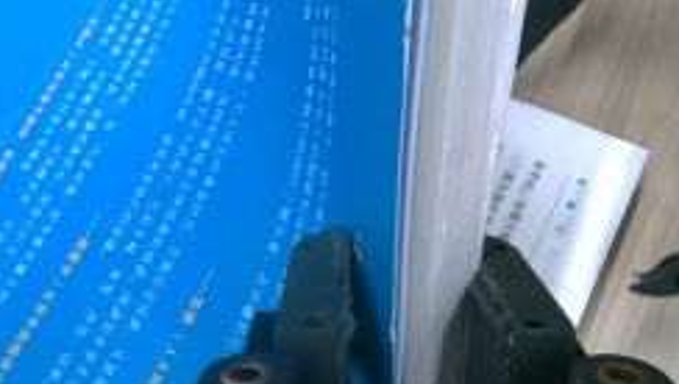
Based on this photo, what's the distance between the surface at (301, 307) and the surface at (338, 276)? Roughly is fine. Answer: Somewhere around 0.01 m.
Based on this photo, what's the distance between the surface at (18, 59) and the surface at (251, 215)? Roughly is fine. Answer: Somewhere around 0.10 m.
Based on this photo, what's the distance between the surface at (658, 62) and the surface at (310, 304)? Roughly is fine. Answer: Somewhere around 0.18 m.
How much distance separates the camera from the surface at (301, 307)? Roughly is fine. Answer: Somewhere near 0.08 m.
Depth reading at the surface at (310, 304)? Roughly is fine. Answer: Roughly 0.08 m from the viewpoint.
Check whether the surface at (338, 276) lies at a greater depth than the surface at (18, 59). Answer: No.
